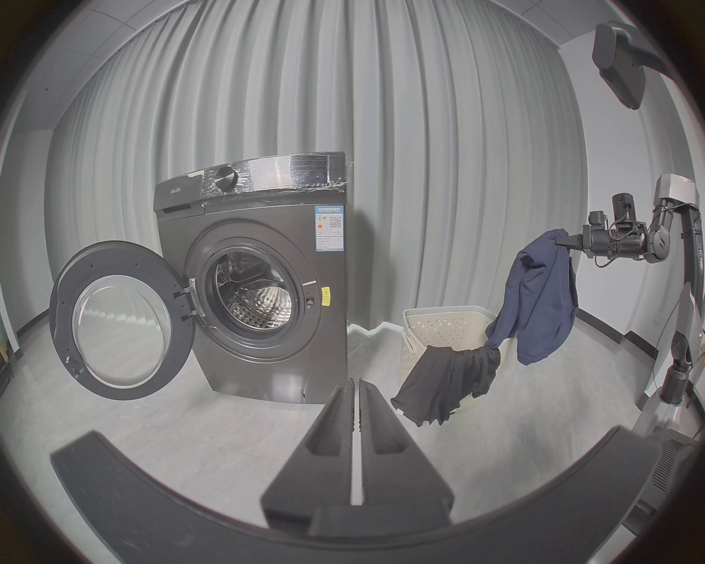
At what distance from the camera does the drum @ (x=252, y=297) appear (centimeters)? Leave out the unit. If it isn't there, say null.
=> 82.0
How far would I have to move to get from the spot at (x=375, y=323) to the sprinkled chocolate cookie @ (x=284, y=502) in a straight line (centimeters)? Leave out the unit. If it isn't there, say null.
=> null
